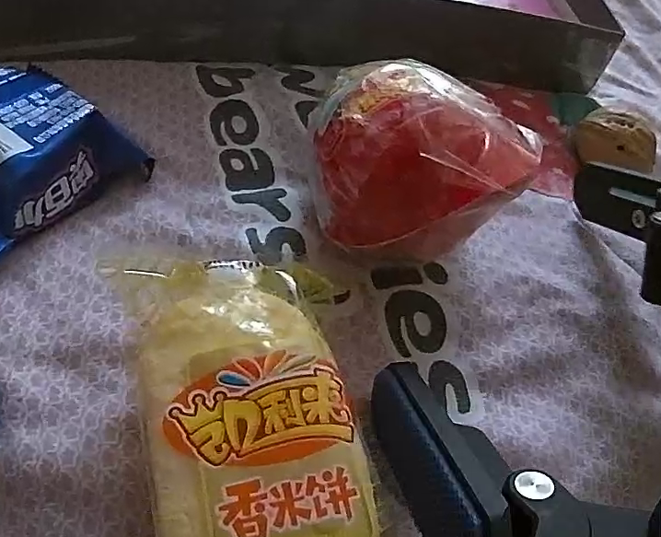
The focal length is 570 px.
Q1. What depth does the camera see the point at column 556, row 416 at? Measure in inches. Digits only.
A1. 5.5

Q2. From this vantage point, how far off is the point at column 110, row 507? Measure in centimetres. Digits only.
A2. 10.6

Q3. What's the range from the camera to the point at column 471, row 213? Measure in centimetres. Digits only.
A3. 12.6

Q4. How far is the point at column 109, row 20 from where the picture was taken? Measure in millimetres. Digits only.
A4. 174

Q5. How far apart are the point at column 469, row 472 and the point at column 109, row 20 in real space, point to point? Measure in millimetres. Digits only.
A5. 177

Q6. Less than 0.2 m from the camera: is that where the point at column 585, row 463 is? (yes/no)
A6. yes

